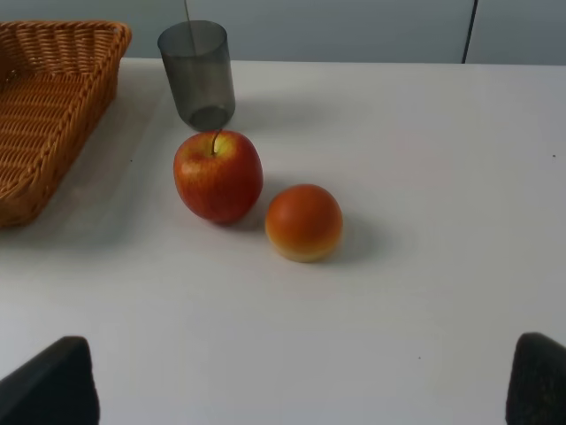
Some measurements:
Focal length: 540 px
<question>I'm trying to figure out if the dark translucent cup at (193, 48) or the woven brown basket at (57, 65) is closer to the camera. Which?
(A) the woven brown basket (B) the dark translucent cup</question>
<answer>B</answer>
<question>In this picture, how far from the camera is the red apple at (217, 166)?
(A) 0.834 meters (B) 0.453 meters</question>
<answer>B</answer>
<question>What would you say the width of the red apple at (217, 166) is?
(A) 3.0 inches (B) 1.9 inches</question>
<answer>A</answer>
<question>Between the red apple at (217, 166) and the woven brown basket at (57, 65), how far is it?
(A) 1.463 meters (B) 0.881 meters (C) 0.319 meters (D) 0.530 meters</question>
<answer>C</answer>
